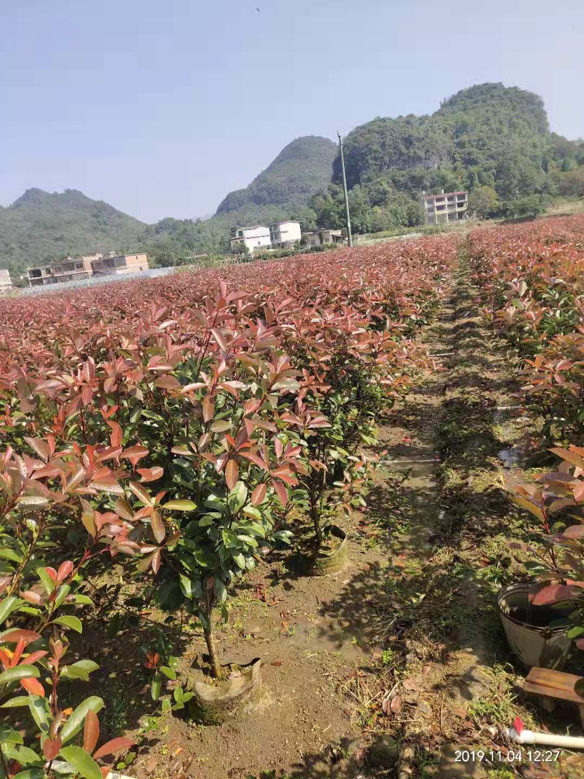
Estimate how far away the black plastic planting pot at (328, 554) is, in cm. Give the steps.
Edge pixels: (331, 526), (331, 574)
Actual size: about 30.9 cm
Apparent size = 574 - 526 = 48 px
Focal length: about 480 px
Distance from the camera = focal length * actual size / apparent size = 480 * 30.9 / 48 = 309.0 cm
